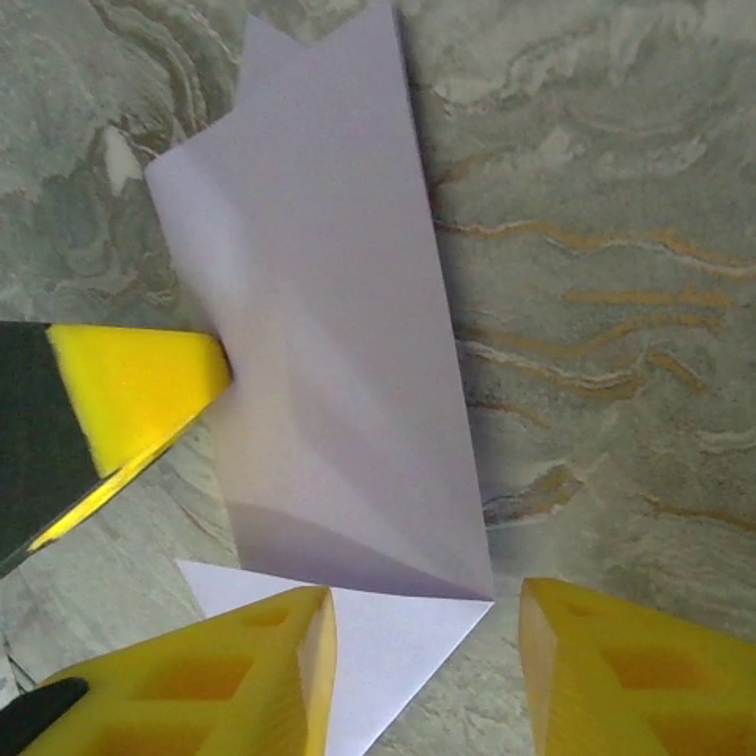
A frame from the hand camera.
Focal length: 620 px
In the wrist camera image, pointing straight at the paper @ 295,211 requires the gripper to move up.
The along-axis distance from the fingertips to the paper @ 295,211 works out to 0.060 m.
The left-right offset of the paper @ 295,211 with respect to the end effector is 0.027 m to the left.
